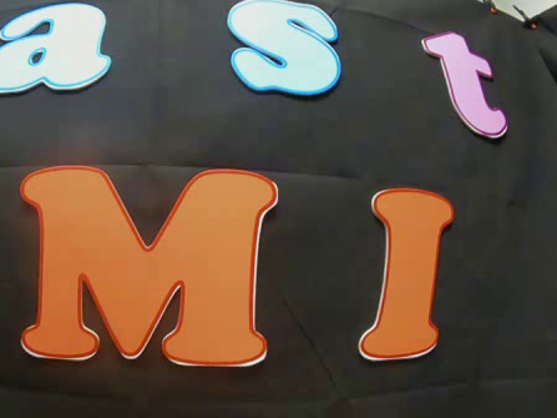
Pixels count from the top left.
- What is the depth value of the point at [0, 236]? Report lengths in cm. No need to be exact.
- approximately 47cm
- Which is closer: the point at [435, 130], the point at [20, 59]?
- the point at [20, 59]
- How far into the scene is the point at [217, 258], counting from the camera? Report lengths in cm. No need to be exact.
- approximately 53cm
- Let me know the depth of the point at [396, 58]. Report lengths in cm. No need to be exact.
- approximately 70cm
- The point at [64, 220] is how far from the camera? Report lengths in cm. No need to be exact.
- approximately 49cm
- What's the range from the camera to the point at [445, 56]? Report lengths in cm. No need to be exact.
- approximately 73cm
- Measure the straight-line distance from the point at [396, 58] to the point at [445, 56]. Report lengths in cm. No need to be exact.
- approximately 14cm
